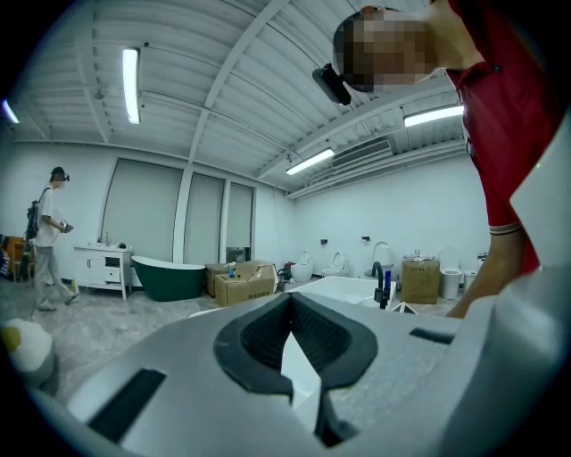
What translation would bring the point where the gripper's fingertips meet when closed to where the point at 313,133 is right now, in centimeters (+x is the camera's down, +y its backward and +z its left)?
(-185.3, -211.3, -50.8)

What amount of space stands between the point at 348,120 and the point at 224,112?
2.02m

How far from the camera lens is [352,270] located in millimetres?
3204

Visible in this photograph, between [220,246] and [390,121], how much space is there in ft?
14.47

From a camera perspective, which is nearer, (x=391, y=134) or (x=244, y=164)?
(x=391, y=134)

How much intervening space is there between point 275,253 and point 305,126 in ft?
10.92

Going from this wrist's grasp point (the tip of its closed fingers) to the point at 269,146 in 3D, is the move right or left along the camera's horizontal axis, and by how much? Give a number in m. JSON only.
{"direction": "left", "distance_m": 0.366}

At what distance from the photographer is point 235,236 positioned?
3.46m

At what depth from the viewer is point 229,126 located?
2.01 metres

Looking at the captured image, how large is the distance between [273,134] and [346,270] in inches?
134.84

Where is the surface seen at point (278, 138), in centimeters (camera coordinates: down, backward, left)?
(-180.7, -242.6, 15.3)

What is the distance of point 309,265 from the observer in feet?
12.54

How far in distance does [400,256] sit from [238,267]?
134.06 inches

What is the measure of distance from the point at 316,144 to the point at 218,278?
2952 millimetres

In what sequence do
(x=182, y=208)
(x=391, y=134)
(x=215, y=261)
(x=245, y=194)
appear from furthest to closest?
(x=245, y=194)
(x=215, y=261)
(x=182, y=208)
(x=391, y=134)

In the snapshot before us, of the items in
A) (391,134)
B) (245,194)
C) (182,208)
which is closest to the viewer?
(391,134)

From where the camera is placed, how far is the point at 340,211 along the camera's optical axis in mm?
3664

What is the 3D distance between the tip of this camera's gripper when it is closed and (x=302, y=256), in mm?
4023

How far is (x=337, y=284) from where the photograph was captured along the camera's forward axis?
4.860ft

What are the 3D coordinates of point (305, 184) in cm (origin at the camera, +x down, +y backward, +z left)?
(-149.8, -444.1, -65.4)

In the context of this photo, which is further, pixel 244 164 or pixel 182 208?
pixel 244 164

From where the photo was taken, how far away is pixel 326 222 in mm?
3940

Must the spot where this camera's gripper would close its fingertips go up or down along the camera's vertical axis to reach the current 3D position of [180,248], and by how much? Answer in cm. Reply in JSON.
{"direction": "down", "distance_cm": 38.7}

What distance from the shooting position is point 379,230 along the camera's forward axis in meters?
2.85

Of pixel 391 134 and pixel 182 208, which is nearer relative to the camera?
pixel 391 134

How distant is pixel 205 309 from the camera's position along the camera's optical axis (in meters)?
1.66

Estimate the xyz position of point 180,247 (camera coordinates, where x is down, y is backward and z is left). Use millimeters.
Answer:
(421, -2453, 2274)
